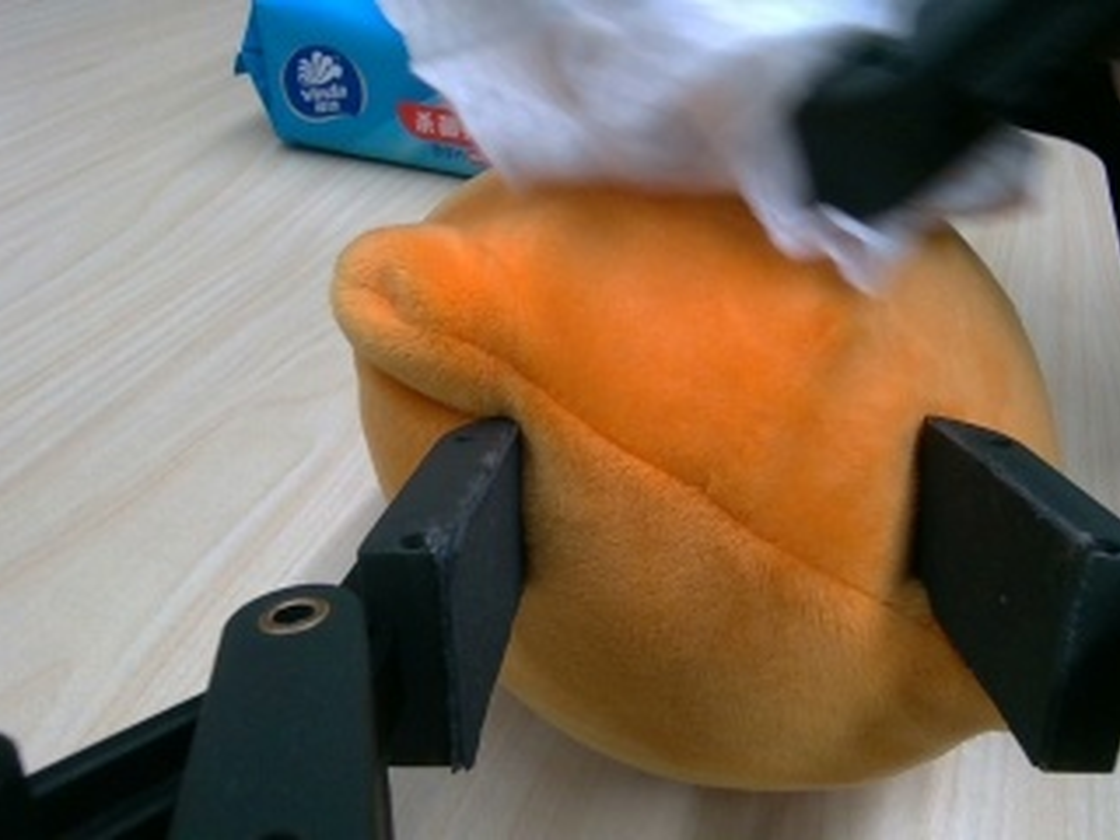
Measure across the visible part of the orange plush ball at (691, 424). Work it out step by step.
Physical size ~ 7.2 cm
Edge pixels: (659, 774), (712, 199)
Size in the image = sqrt((712 - 659)**2 + (774 - 199)**2) = 577 px
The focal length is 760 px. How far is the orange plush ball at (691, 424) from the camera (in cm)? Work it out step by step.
Depth = focal length * physical size / size in the image = 760 * 7.2 / 577 = 9.5 cm
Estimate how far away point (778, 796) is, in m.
0.148
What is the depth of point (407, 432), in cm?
9.7
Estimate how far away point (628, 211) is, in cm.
9.3
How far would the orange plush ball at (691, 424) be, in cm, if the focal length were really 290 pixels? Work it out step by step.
Depth = focal length * physical size / size in the image = 290 * 7.2 / 577 = 3.6 cm
